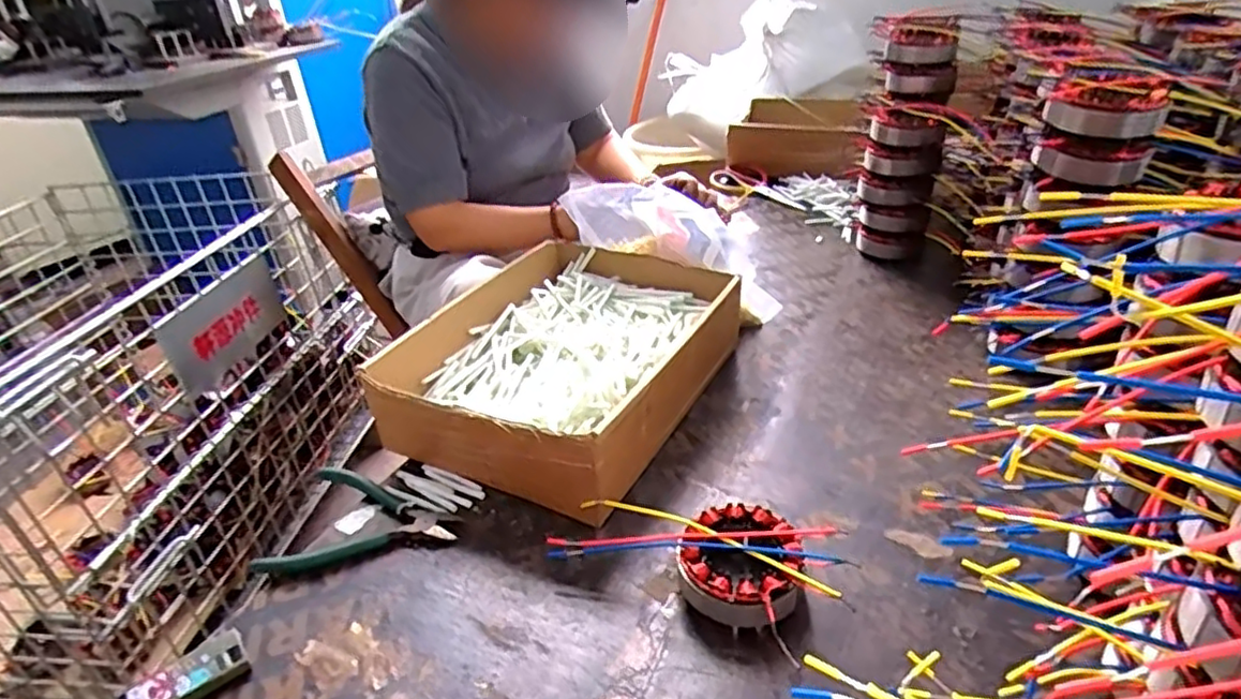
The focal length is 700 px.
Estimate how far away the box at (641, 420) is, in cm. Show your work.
Edges: (359, 374), (716, 374)
Actual size across the line of sight ~ 35.3 cm
Apparent size = 716 - 359 = 357 px
Distance = focal length * actual size / apparent size = 700 * 35.3 / 357 = 69.2 cm
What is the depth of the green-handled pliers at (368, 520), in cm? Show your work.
Edges: (251, 562), (458, 518)
Actual size across the line of sight ~ 17.0 cm
Apparent size = sqrt((458 - 251)**2 + (562 - 518)**2) = 212 px
Distance = focal length * actual size / apparent size = 700 * 17.0 / 212 = 56.1 cm
